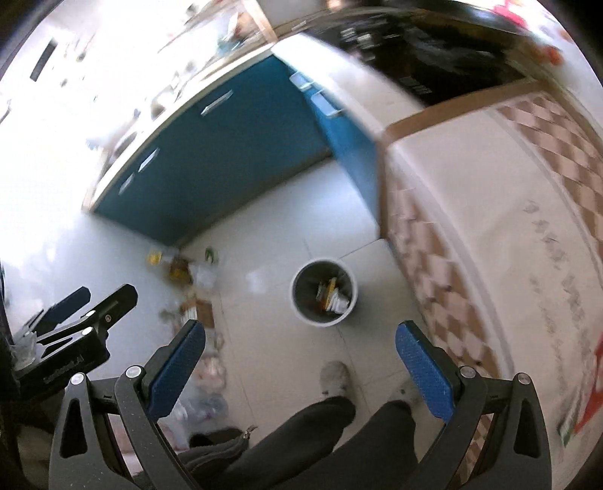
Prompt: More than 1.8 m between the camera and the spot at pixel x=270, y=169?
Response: no

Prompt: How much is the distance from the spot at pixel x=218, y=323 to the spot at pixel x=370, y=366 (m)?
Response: Close to 0.86 m.

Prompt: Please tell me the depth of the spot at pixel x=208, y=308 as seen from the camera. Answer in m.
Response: 1.24 m from the camera.

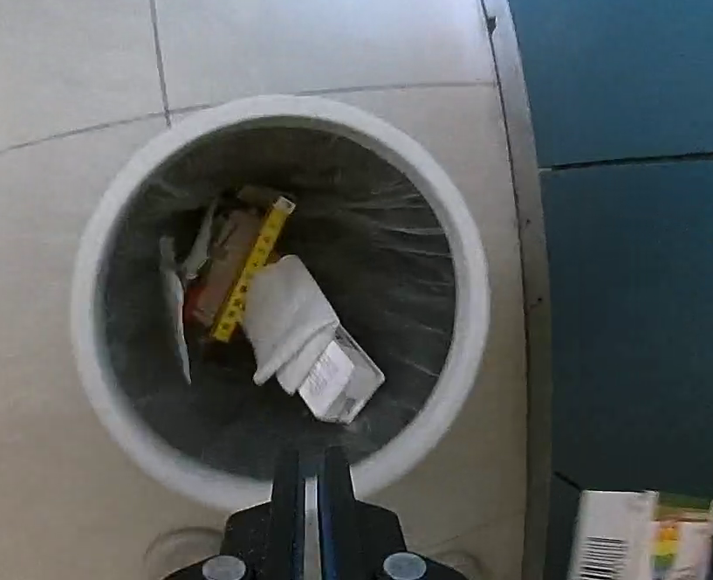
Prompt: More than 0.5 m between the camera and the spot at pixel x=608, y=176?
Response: no

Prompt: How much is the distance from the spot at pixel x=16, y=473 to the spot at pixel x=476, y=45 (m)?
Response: Close to 0.74 m.

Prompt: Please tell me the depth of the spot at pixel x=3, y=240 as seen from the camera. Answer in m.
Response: 0.45 m from the camera.

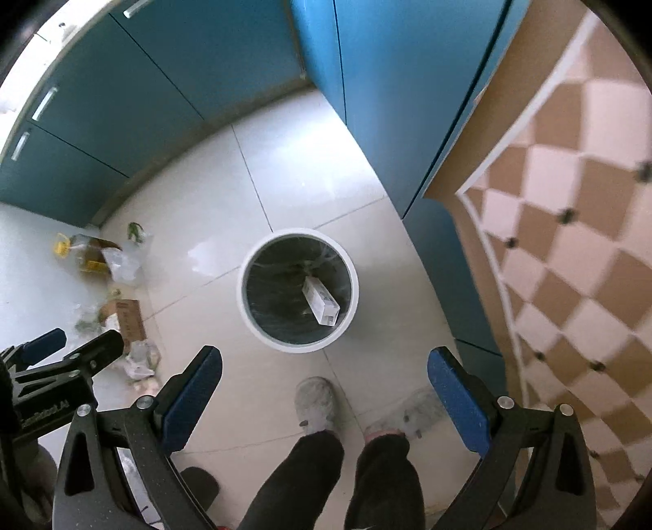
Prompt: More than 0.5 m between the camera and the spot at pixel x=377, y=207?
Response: yes

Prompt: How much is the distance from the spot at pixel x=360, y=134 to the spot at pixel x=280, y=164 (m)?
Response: Close to 0.31 m.

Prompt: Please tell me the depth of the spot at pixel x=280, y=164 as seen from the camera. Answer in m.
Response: 0.78 m from the camera.

